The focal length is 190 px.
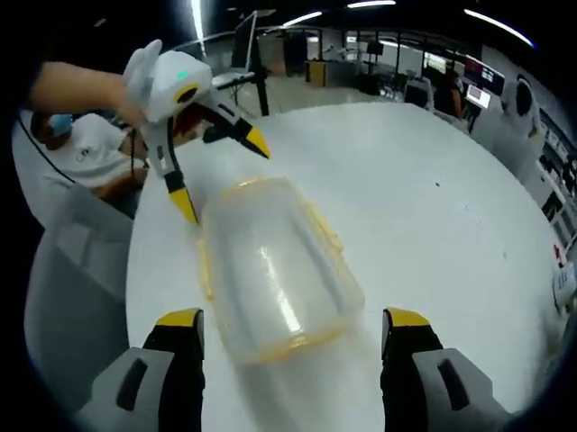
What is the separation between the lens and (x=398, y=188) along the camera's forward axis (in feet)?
0.989

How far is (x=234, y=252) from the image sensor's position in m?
0.243

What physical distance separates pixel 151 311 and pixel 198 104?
275 millimetres

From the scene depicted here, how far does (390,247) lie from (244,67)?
65.8cm

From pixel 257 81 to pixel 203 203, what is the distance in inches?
24.95

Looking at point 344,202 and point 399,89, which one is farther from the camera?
point 399,89

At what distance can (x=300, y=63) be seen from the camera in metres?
3.751

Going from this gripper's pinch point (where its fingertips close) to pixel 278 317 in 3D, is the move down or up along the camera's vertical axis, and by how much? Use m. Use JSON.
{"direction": "down", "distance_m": 0.047}

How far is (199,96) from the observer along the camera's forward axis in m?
0.165

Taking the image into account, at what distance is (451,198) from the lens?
28.1 cm

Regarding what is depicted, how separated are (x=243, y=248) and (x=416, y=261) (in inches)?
9.18

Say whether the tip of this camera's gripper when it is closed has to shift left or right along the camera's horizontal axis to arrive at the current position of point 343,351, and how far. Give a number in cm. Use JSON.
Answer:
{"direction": "right", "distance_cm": 4.1}

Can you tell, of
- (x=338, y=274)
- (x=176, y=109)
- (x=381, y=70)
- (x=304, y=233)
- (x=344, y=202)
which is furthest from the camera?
(x=381, y=70)

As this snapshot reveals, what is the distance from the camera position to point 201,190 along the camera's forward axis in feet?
1.088

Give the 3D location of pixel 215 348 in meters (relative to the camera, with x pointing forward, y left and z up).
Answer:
(0.164, 0.084, -0.139)

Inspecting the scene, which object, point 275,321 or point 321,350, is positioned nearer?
point 321,350

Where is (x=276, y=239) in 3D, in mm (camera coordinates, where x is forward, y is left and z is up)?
(251, 20, -23)

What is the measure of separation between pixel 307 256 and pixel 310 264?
1.2cm

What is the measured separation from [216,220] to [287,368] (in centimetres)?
22.6

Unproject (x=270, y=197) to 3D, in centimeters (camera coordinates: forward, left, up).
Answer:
(30.4, 3.4, 4.0)

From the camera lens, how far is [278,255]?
0.237m

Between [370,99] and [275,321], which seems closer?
[275,321]

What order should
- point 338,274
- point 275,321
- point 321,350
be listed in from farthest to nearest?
point 338,274, point 275,321, point 321,350

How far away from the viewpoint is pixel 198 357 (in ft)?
0.207

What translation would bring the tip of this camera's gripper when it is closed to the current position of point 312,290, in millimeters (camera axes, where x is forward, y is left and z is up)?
(77, -12, -21)

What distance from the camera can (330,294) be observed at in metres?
0.200

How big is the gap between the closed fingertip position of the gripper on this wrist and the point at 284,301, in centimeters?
8.1
